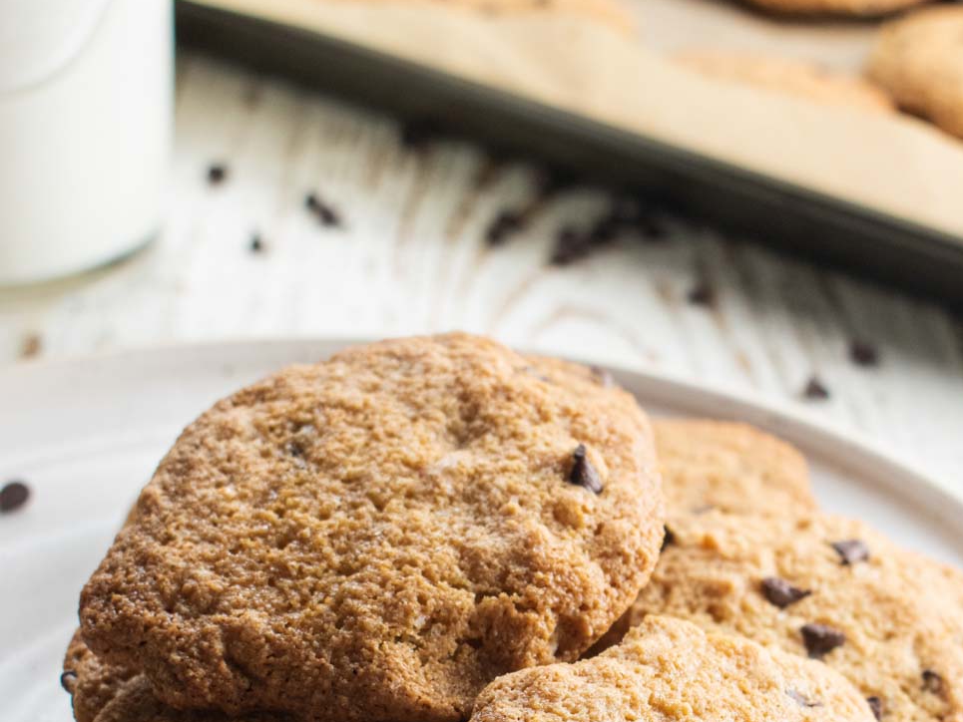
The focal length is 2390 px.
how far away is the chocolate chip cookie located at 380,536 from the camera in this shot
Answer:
It's 293 mm away.
